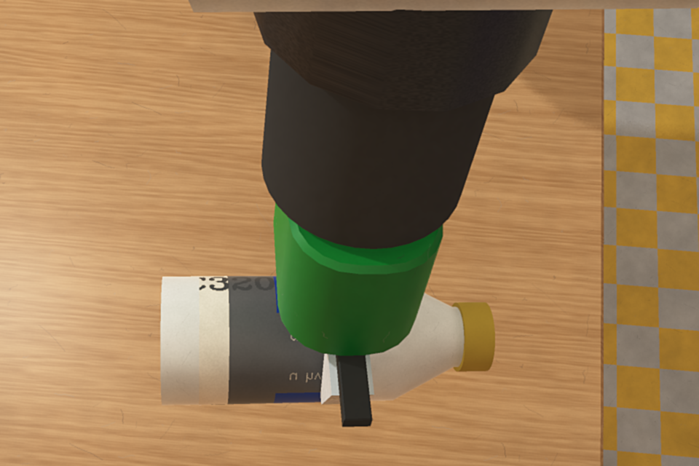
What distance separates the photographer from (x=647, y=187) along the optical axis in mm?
1414

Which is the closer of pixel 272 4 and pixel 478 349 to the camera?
pixel 272 4

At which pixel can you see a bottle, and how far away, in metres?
[266, 364], 0.408 metres

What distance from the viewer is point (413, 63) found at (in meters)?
0.253

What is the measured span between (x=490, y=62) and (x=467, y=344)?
7.62 inches

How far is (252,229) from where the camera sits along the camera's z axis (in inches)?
23.06

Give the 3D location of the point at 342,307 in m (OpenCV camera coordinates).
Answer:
(-0.002, 0.025, 0.343)

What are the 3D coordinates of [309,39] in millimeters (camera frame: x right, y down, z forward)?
(-10, -48, 257)

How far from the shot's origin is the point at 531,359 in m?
0.558

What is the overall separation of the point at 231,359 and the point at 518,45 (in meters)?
0.196

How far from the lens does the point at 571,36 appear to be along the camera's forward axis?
2.062 ft

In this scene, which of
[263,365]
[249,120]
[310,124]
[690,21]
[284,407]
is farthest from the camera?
[690,21]

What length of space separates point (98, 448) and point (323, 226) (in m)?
0.279

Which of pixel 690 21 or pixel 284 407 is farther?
pixel 690 21

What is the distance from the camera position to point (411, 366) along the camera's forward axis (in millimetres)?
421

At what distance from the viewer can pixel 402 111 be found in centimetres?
27.6

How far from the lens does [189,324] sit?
404mm

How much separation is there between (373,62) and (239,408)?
0.332 metres
